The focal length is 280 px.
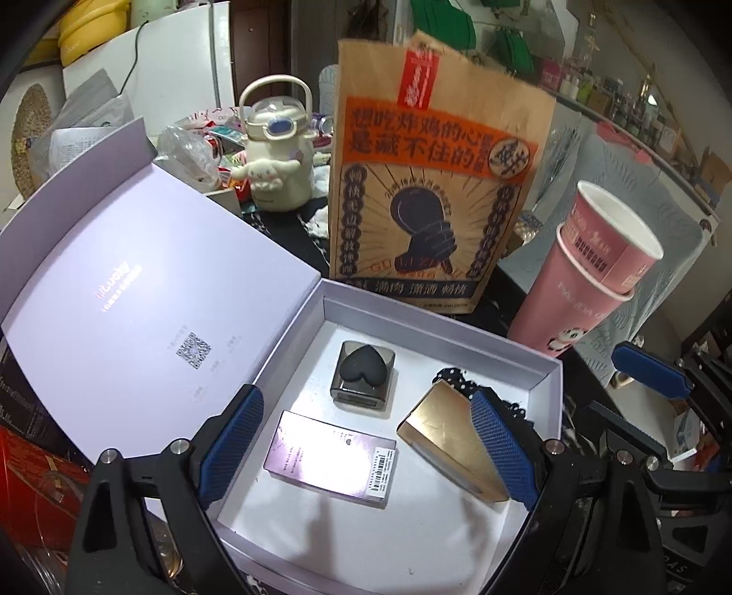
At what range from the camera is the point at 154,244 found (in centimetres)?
16.8

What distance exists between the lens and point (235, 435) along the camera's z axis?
0.269 feet

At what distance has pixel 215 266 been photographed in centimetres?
18.8

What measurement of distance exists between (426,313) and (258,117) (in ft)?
1.00

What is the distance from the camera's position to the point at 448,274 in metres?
0.24

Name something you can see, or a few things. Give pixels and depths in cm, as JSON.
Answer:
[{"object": "box lid", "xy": [137, 293], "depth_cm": 15.0}, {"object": "brown paper bag", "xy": [435, 183], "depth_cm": 17.7}, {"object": "handle", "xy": [308, 93], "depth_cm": 28.1}, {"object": "black heart", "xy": [363, 365], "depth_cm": 20.7}, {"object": "open lavender gift box", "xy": [547, 389], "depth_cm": 19.8}, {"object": "gold box", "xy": [451, 442], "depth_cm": 17.0}]

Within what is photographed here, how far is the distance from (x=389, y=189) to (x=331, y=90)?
0.62 meters

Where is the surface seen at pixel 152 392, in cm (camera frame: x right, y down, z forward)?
(-13.4, 5.2, 13.4)

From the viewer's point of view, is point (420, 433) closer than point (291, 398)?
Yes

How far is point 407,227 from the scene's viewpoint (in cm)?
20.4

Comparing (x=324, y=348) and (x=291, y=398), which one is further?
(x=324, y=348)

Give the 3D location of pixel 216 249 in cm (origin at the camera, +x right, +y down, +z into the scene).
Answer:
(-11.5, -4.7, 19.3)

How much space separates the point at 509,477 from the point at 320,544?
0.16m

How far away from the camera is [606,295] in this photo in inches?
5.65

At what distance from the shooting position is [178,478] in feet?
0.17

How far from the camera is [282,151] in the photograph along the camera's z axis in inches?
11.49

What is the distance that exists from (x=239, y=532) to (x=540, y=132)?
0.36 metres

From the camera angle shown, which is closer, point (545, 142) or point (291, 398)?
point (545, 142)
